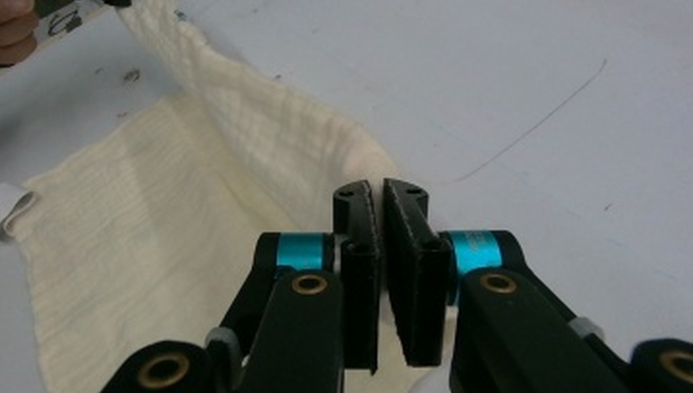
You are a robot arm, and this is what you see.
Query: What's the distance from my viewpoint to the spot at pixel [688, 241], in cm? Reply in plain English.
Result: The camera is separated from the spot at pixel [688, 241] by 17.1cm.
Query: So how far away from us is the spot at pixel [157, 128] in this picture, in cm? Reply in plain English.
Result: The z-distance from the camera to the spot at pixel [157, 128] is 31.2cm.
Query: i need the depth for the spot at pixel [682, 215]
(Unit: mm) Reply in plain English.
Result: Looking through the camera, the spot at pixel [682, 215] is about 178mm away.
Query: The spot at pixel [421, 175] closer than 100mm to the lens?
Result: No
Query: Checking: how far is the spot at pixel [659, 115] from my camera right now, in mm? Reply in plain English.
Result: The z-distance from the camera to the spot at pixel [659, 115] is 210mm.
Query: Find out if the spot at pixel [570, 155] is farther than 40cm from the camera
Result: No
